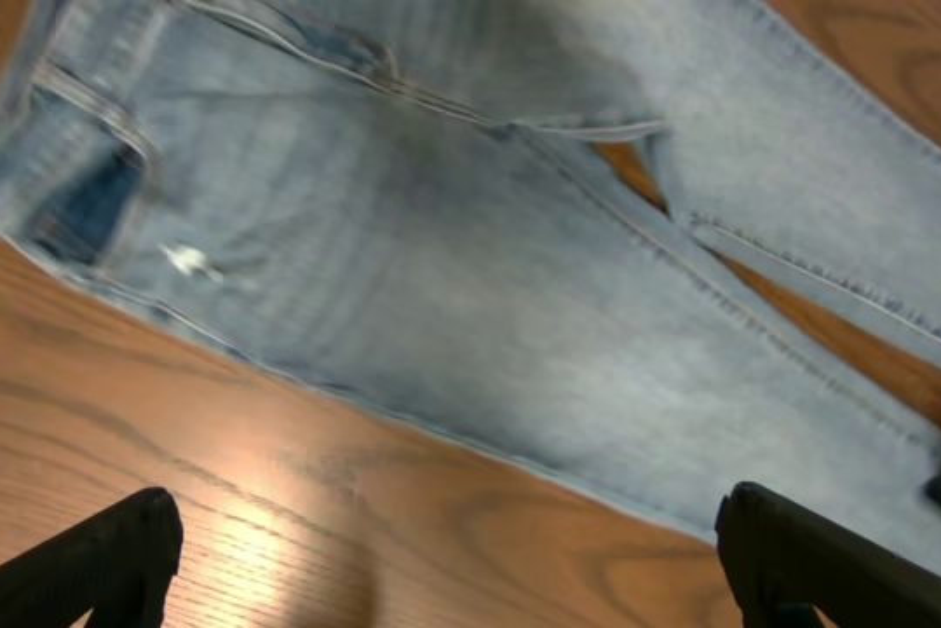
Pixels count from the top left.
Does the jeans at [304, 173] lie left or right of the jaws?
Left.

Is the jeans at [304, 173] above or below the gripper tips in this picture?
Above.

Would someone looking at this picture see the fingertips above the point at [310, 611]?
Yes.

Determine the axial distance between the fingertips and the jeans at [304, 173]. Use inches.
12 inches.

